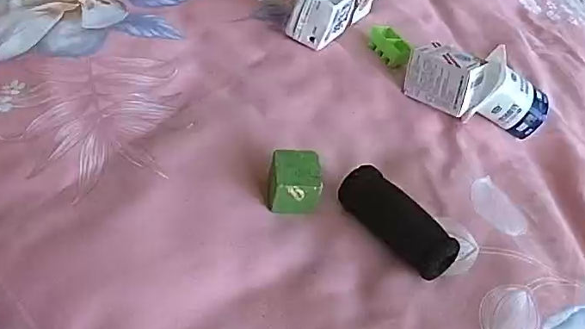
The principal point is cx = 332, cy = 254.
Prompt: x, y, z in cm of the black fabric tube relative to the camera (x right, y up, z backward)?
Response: 3.3, 2.4, -33.6

